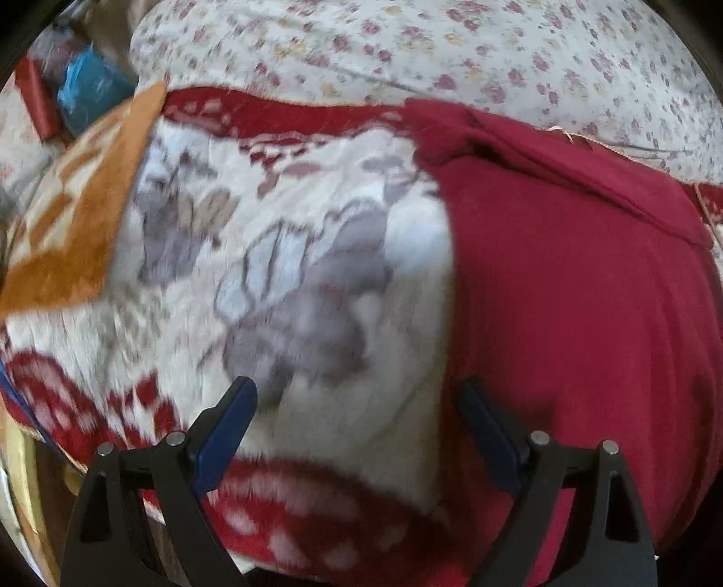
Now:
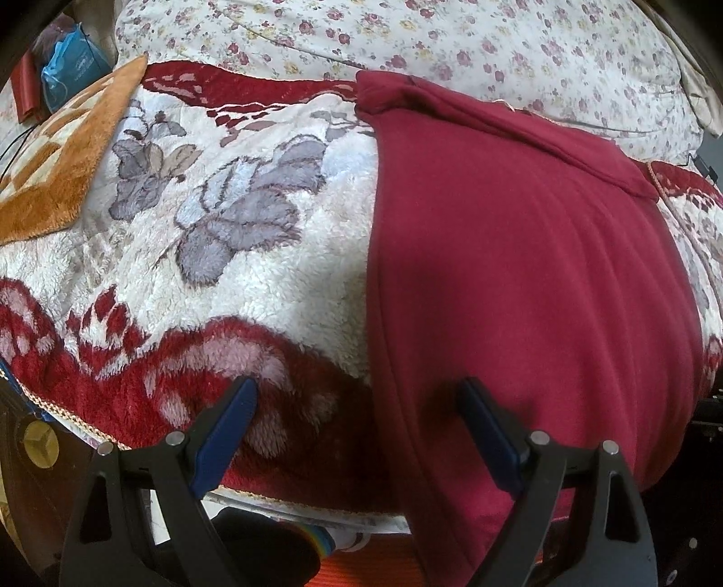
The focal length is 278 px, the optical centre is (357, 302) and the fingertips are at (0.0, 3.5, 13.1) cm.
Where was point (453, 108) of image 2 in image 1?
[524, 157]
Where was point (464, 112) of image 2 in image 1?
[536, 162]
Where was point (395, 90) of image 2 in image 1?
[461, 138]
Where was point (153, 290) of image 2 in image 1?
[202, 397]
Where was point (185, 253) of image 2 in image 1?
[234, 361]
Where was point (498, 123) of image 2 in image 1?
[570, 175]
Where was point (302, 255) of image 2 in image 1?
[374, 391]
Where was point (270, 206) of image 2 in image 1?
[331, 318]
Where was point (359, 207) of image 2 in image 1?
[436, 320]
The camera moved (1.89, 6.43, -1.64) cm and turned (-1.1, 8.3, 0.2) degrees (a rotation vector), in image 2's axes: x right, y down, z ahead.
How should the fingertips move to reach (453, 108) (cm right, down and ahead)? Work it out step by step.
In image 1: (524, 157)
Lens distortion: too large to triangulate
Depth by eye ~ 20.8 cm
Right of the camera ~ 9.3 cm
Down from the camera ~ -18.8 cm
Offset = (right, down, depth) - fingertips = (9.3, -18.8, 20.8) - (0.0, 3.5, 13.1) = (9.3, -22.3, 7.7) cm
If I closed now, would that point be between the fingertips? no
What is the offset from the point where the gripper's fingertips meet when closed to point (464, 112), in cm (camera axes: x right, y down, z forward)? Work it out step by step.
In image 1: (536, 162)
Lens distortion: too large to triangulate
Depth by eye ~ 20.9 cm
Right of the camera ~ 10.4 cm
Down from the camera ~ -18.5 cm
Offset = (right, down, depth) - fingertips = (10.4, -18.5, 20.9) - (0.0, 3.5, 13.1) = (10.4, -22.0, 7.8) cm
If I closed now, would that point be between the fingertips? no
